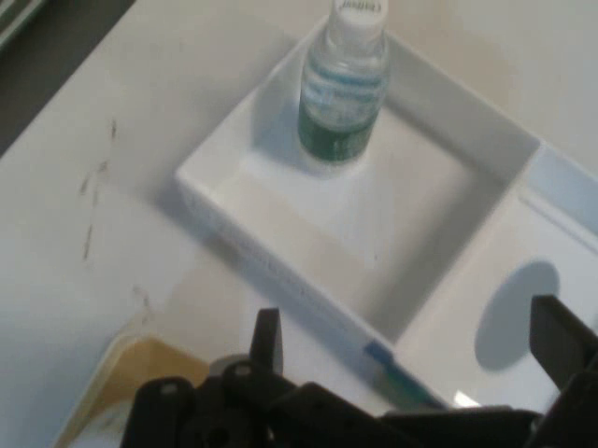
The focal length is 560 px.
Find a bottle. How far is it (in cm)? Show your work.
Position in the image: (346, 67)
Edges: (302, 77), (386, 84)
Apparent size = sqrt((386 - 302)**2 + (84 - 77)**2) = 84 px
Physical size ~ 5.7 cm
Distance from the camera = focal length * physical size / apparent size = 560 * 5.7 / 84 = 38.0 cm
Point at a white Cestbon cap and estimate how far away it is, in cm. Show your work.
Position in the image: (358, 21)
Edges: (329, 21), (385, 21)
Apparent size = 385 - 329 = 56 px
Physical size ~ 3.3 cm
Distance from the camera = focal length * physical size / apparent size = 560 * 3.3 / 56 = 33.0 cm
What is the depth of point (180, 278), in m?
0.458
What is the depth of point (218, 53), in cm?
52.7
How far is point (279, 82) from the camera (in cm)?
45.3
